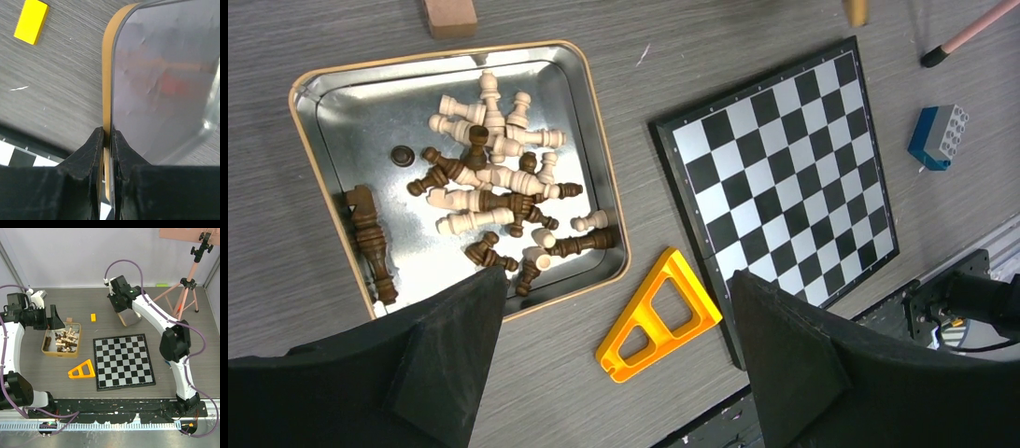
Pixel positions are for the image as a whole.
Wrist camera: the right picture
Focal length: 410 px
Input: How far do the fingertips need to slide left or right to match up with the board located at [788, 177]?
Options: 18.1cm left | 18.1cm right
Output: 18.1cm right
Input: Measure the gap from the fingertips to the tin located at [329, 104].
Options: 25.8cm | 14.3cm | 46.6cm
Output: 25.8cm
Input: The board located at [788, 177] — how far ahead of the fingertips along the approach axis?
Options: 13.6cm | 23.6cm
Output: 23.6cm
